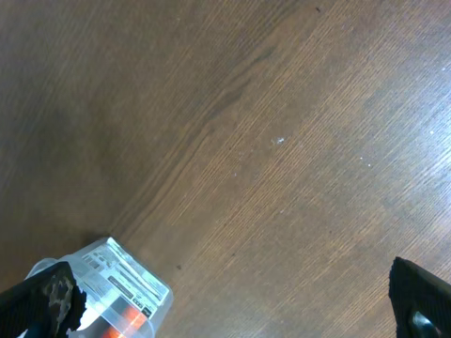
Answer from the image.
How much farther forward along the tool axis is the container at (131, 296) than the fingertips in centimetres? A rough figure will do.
15 cm

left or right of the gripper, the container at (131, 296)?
left

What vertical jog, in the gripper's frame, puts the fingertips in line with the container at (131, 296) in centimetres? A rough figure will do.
down 17 cm

